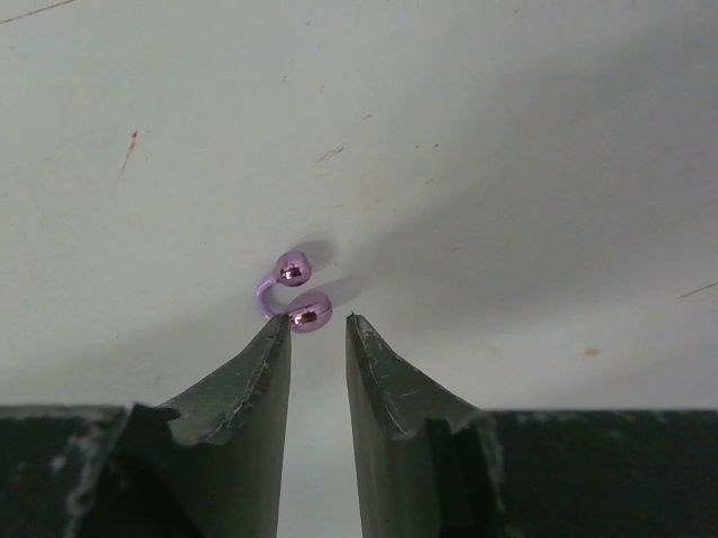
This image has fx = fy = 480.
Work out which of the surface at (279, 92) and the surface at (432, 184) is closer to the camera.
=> the surface at (279, 92)
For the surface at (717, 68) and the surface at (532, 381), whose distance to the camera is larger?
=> the surface at (532, 381)
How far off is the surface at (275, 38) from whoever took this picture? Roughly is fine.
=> 0.14 m
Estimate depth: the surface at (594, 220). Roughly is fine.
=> 0.21 m
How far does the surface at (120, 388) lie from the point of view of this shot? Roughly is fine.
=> 0.18 m
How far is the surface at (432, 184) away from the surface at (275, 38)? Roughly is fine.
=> 0.07 m
